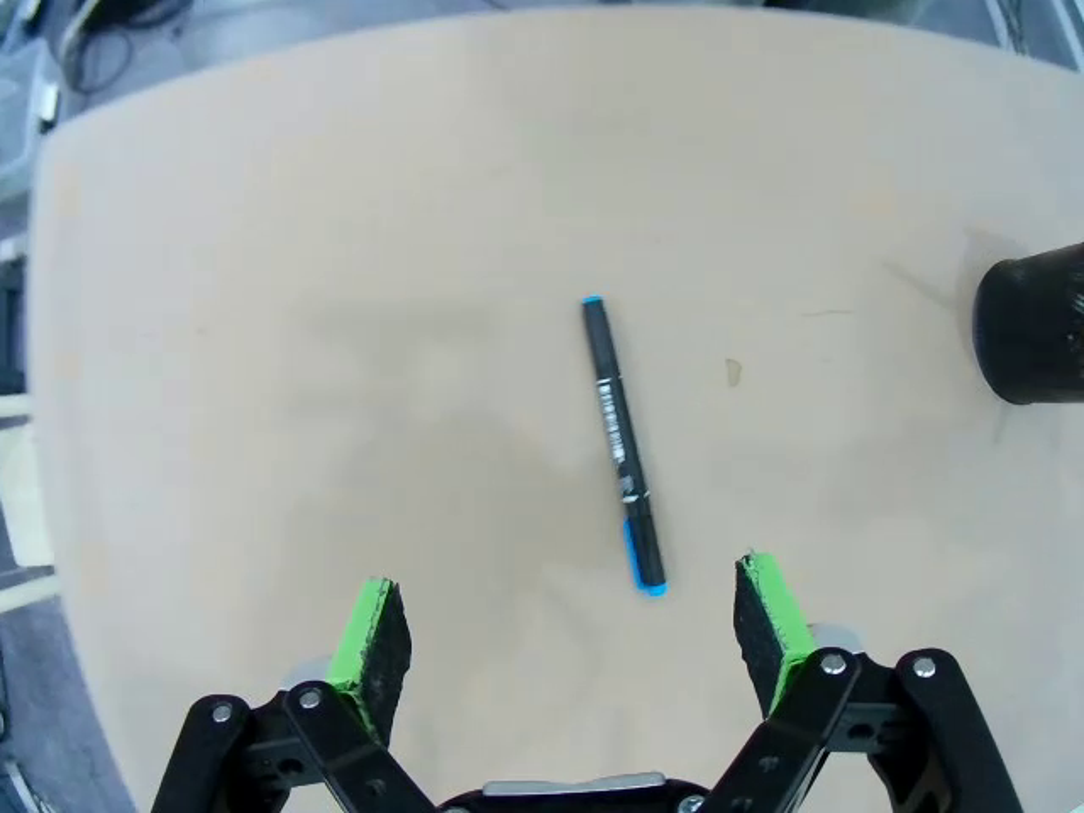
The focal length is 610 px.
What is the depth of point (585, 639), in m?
0.27
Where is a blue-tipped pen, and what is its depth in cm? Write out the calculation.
Location: (619, 437)
Edges: (592, 296), (653, 595)
Size in the image = √((653 - 592)² + (595 - 296)²) = 305 px
Real size ≈ 13.2 cm
Distance = focal length · real size / size in the image = 610 · 13.2 / 305 = 26.4 cm
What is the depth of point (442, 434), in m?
0.26
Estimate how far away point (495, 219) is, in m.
0.26
